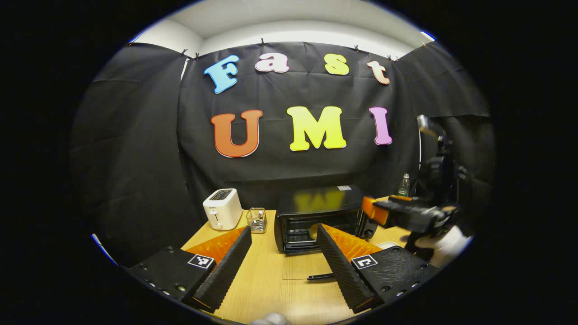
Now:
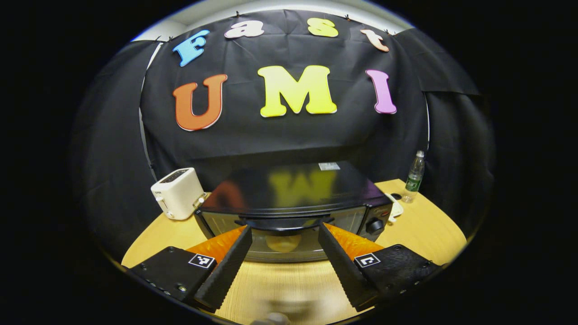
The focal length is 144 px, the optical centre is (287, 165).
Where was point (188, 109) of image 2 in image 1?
[227, 138]
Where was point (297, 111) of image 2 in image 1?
[317, 146]
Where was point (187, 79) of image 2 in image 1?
[223, 108]
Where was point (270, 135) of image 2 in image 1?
[297, 165]
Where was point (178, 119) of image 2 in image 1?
[217, 146]
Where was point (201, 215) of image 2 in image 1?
[279, 218]
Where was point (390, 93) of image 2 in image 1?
[388, 126]
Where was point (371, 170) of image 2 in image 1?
[371, 191]
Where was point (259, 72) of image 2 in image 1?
[288, 111]
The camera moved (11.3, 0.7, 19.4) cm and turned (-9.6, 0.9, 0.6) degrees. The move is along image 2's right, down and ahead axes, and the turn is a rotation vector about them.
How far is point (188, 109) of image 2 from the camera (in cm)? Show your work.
Match in image 1: (227, 138)
Lens distortion: too large to triangulate
Depth ~ 50.9 cm
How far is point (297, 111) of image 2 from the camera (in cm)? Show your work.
Match in image 1: (317, 146)
Lens distortion: too large to triangulate
Depth ~ 55.8 cm
